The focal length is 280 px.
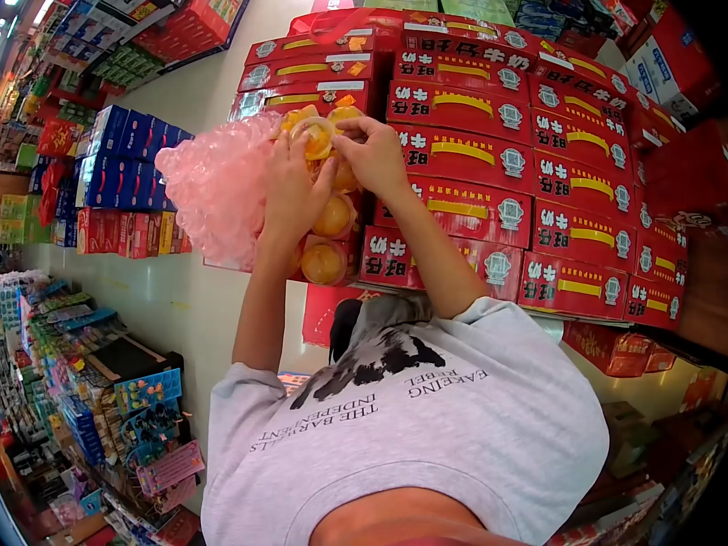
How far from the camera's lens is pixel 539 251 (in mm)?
410

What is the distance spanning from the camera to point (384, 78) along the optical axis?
1.422ft

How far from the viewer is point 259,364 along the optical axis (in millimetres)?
360

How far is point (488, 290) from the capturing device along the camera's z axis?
0.43m

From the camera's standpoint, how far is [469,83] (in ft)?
1.33

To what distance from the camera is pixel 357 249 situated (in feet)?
1.52

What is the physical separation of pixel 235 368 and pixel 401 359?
22.2cm

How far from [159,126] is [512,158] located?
1765 millimetres

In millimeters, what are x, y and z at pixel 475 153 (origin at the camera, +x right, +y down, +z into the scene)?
(194, -200, 418)

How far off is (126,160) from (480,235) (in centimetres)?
166.0

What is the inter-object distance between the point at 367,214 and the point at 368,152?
165mm

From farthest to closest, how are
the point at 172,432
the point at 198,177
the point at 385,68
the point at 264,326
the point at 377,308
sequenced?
1. the point at 172,432
2. the point at 377,308
3. the point at 385,68
4. the point at 264,326
5. the point at 198,177

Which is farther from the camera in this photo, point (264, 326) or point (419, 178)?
point (419, 178)

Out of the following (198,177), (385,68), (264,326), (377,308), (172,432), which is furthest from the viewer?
(172,432)

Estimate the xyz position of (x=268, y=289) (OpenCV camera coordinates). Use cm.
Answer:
(-11.8, 2.1, 33.6)

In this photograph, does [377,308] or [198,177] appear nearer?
[198,177]

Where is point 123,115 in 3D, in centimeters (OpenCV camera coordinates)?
(-124.6, -85.0, 88.3)

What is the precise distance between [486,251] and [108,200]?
5.309 ft

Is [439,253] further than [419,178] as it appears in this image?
No

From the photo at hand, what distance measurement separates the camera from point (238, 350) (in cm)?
36.0

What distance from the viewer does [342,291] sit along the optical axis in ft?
5.19

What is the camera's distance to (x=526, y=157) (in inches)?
15.90

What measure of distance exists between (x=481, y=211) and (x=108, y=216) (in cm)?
188.2
